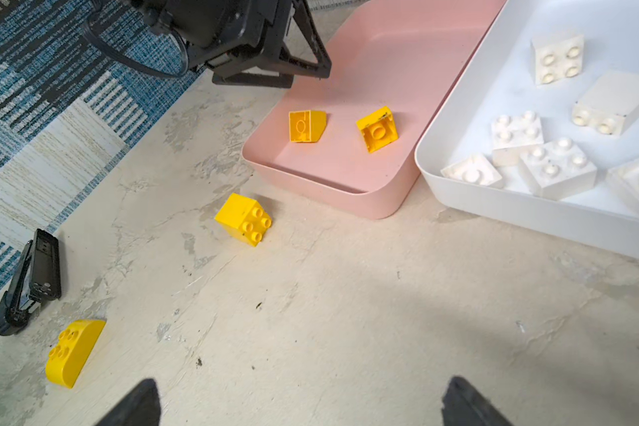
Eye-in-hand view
[request] Counting everything to the gripper's left as seen by the camera, is the chunky yellow lego @ x=69, y=353 one of the things counted?
[reply] yes
[request] Cutting the print down the middle and keeping only the left piece, would you still have most of the chunky yellow lego @ x=69, y=353?
[reply] yes
